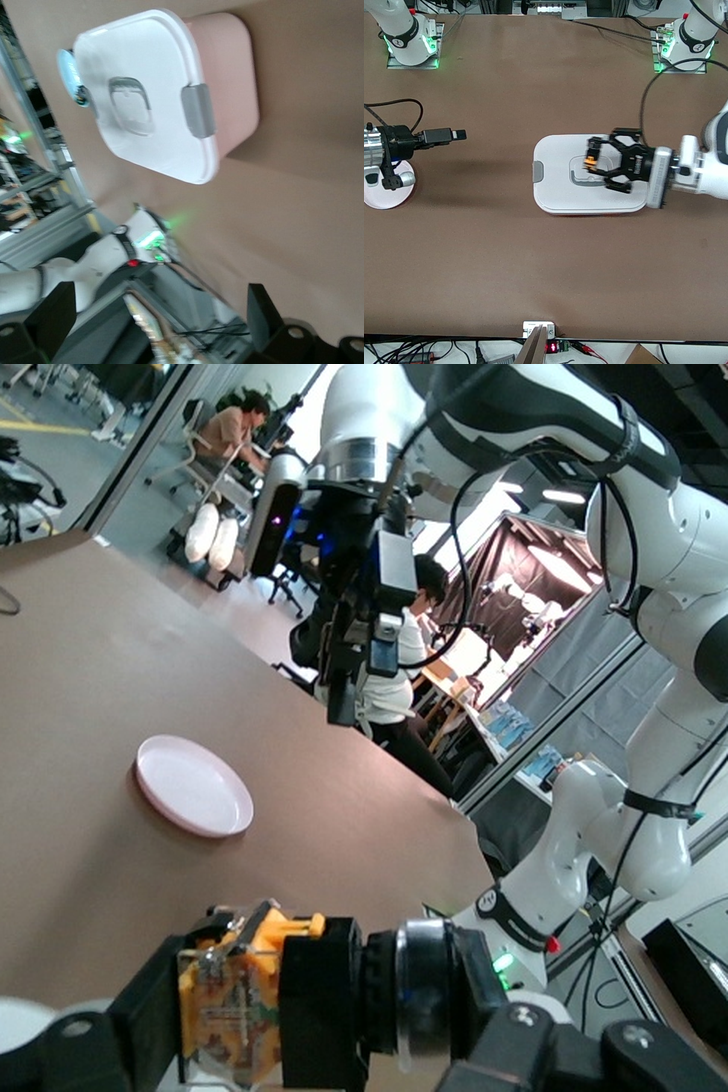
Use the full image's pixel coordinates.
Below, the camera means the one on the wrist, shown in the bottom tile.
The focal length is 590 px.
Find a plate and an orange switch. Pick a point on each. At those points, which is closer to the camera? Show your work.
Plate: pixel (193, 788), depth ~ 84.0 cm
Orange switch: pixel (237, 992), depth ~ 13.6 cm
Compare the depths: 13.6 < 84.0
Answer: orange switch
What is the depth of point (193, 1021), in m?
0.137
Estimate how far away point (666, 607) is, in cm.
70.5
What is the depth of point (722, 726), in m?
0.748
